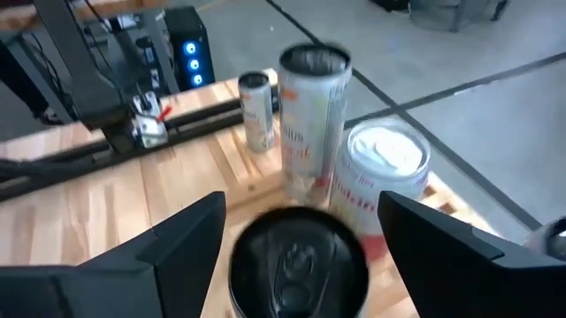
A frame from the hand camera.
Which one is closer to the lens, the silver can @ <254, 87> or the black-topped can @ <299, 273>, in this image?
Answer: Of the black-topped can @ <299, 273> and the silver can @ <254, 87>, the one nearer the lens is the black-topped can.
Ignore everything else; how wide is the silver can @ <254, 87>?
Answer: The physical width of the silver can @ <254, 87> comes out to 2.0 inches.
